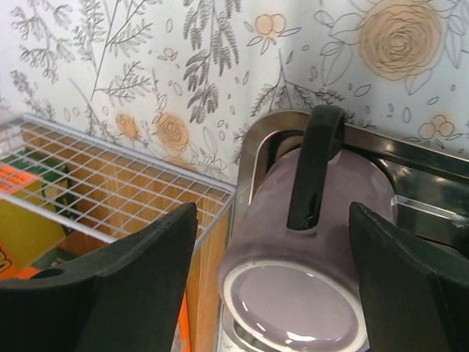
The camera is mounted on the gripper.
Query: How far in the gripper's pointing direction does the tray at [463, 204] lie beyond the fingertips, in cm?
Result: Around 3.1 cm to go.
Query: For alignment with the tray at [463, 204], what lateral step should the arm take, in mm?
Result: 112 mm right.
